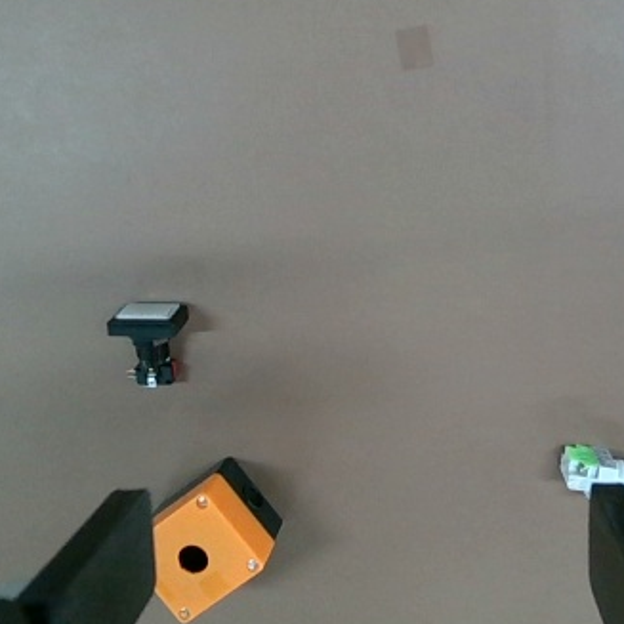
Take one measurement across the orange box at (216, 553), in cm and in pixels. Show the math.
True span: about 7.8 cm
Edges: (174, 496), (240, 585)
Span in the image = sqrt((240 - 174)^2 + (585 - 496)^2) = 111 px
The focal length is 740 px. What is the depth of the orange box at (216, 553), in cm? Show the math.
Distance = focal length * true span / span in the image = 740 * 7.8 / 111 = 52.0 cm
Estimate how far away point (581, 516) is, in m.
0.576
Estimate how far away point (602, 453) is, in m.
0.562
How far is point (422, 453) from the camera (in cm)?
57.5
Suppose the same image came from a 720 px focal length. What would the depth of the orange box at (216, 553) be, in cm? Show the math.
Distance = focal length * true span / span in the image = 720 * 7.8 / 111 = 50.6 cm
